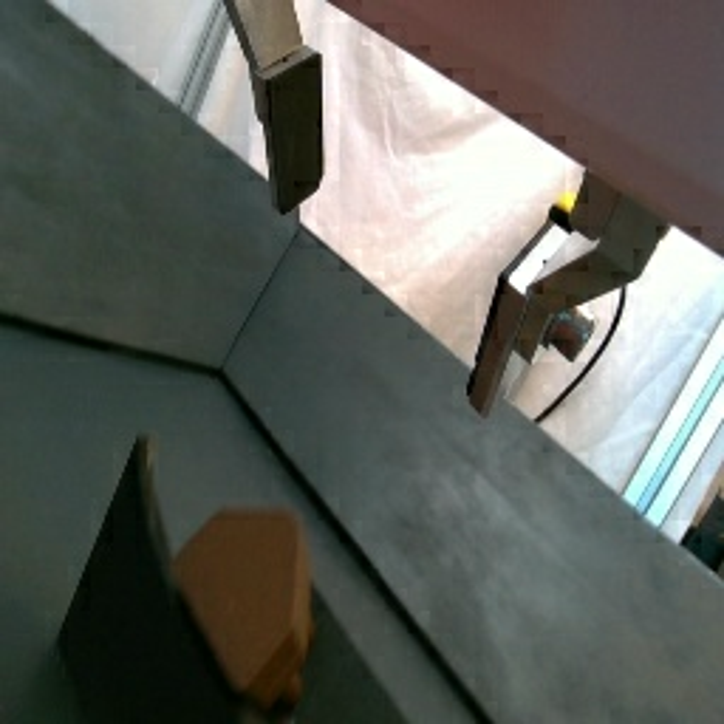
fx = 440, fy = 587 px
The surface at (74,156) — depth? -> 36.1 cm.
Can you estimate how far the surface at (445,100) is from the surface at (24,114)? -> 53.7 cm.
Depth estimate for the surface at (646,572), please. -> 35.5 cm.
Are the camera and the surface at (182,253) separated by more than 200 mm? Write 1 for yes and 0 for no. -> 1
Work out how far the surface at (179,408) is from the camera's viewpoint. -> 37.9 cm.
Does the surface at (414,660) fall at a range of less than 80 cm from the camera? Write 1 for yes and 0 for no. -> 1
